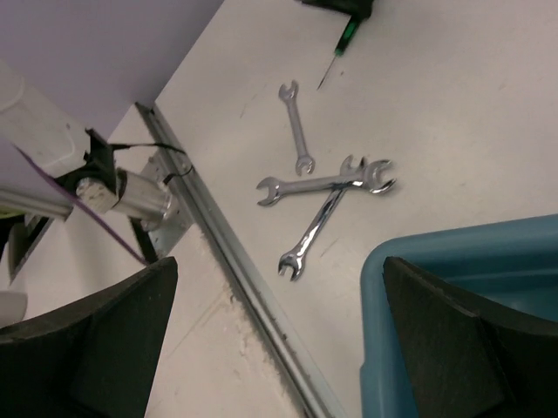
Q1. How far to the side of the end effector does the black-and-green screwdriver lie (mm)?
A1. 95 to the right

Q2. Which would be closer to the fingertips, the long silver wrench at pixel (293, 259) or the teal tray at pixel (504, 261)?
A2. teal tray

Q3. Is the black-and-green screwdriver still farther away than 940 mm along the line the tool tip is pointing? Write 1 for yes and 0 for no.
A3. 0

